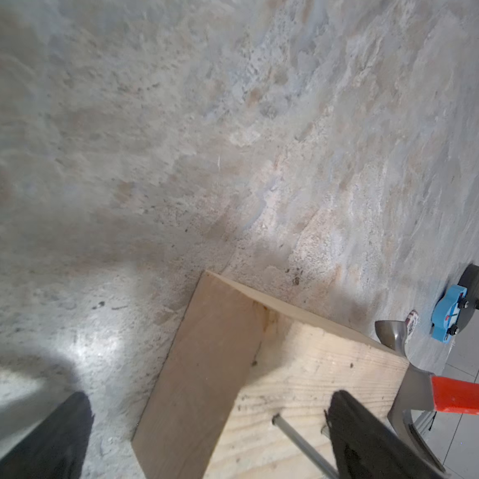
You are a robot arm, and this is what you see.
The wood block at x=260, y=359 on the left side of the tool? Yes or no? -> no
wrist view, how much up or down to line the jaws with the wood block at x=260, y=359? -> 1.6 centimeters up
